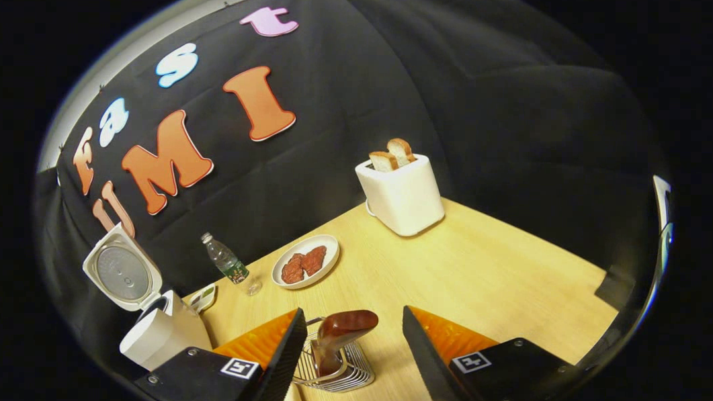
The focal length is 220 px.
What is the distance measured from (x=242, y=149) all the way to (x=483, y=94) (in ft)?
2.58

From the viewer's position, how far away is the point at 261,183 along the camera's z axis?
2.200ft

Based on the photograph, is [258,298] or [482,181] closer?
[258,298]

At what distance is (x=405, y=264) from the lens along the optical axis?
378 mm

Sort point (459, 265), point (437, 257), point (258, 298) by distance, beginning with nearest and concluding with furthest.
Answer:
point (459, 265) < point (437, 257) < point (258, 298)

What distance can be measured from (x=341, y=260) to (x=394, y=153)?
300mm

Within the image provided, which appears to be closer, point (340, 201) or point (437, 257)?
point (437, 257)

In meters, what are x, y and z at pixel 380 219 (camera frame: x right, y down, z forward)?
(0.061, 0.057, 0.552)

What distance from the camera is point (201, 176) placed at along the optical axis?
590 millimetres

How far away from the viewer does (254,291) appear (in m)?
0.48

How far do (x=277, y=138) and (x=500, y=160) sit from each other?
2.397 feet

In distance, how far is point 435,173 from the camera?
833 millimetres

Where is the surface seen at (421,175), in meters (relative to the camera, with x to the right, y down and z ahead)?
(0.122, -0.054, 0.392)

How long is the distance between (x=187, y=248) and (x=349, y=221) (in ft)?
2.15

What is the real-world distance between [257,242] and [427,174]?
2.094ft

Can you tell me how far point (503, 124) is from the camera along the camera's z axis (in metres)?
0.50

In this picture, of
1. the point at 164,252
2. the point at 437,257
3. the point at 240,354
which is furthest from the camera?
the point at 164,252

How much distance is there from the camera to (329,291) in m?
0.40

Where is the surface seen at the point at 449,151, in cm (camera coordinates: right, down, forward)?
(35.0, -21.5, 74.3)

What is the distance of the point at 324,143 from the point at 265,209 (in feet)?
1.07

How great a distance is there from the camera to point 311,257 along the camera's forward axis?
0.52m

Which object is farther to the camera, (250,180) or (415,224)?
(250,180)

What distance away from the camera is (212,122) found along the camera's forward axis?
553mm
